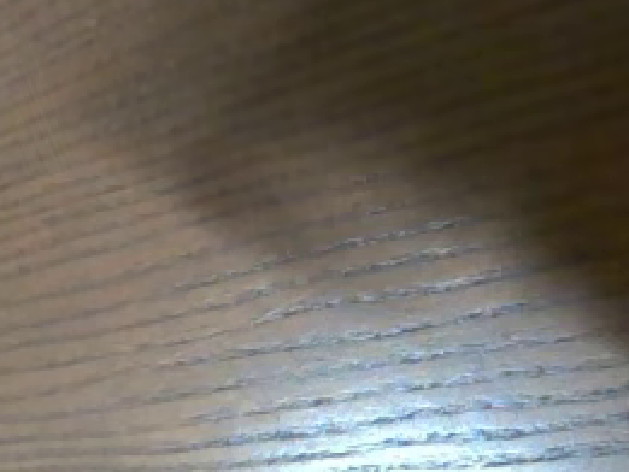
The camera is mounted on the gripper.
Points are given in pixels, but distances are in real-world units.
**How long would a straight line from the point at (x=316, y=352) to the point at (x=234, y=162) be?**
0.039m

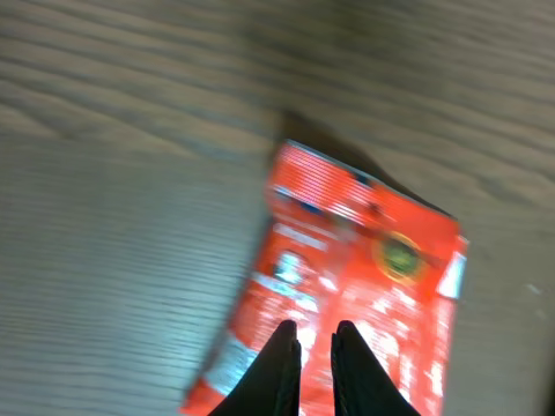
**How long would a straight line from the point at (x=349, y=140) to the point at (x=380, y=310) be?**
0.098m

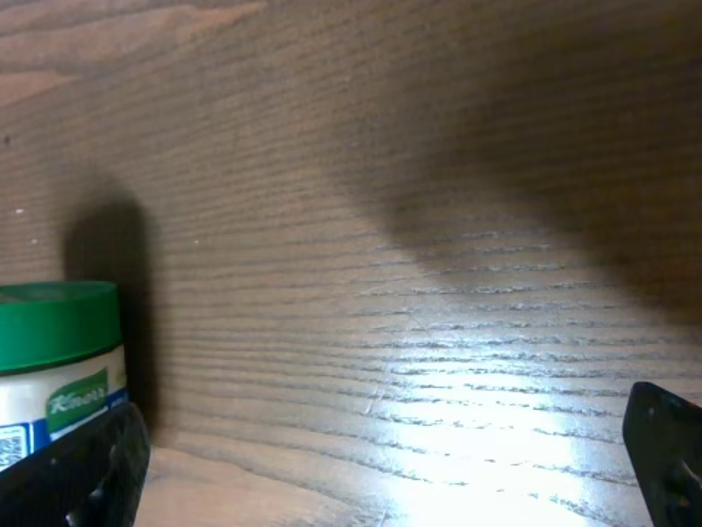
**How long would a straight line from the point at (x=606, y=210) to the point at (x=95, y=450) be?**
0.128m

